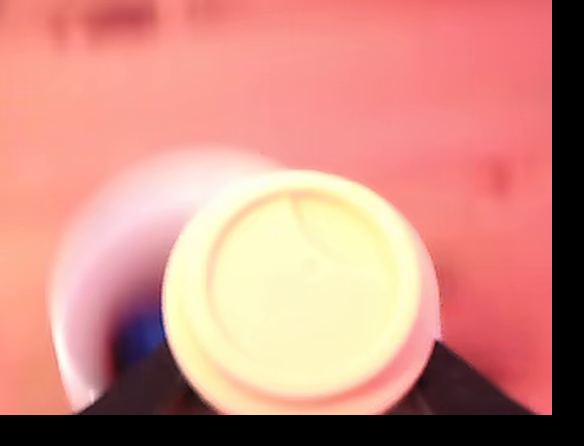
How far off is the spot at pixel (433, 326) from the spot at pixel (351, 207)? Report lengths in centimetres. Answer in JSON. {"estimate_cm": 1.8}
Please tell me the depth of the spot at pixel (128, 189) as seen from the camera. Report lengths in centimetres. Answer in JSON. {"estimate_cm": 32.3}
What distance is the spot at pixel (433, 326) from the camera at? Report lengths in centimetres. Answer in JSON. {"estimate_cm": 9.9}
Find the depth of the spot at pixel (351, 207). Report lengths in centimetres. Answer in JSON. {"estimate_cm": 10.2}
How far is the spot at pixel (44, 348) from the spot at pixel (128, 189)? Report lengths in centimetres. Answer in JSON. {"estimate_cm": 7.4}
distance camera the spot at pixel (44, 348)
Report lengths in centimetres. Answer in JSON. {"estimate_cm": 28.7}
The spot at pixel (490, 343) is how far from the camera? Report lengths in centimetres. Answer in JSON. {"estimate_cm": 29.0}
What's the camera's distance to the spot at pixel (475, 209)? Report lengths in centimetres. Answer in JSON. {"estimate_cm": 31.9}
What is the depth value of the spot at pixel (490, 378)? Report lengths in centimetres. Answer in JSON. {"estimate_cm": 28.3}
